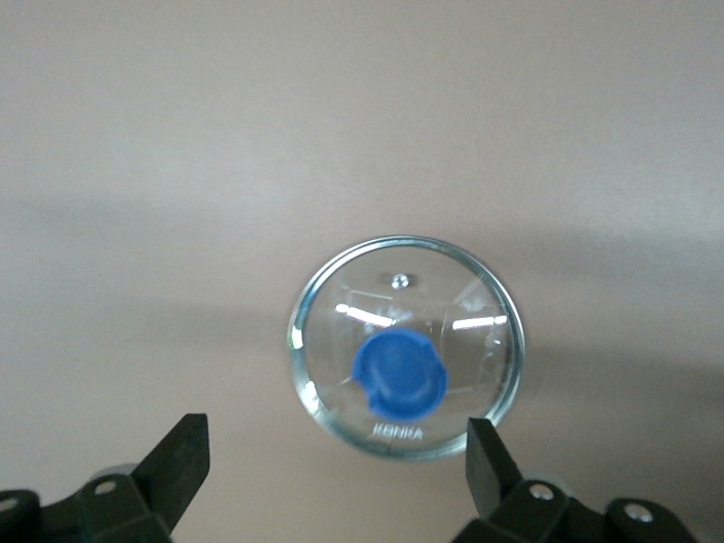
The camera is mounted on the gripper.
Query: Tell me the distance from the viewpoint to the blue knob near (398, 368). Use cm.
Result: 27.4 centimeters
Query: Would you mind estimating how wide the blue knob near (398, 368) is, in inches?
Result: 2.1 inches
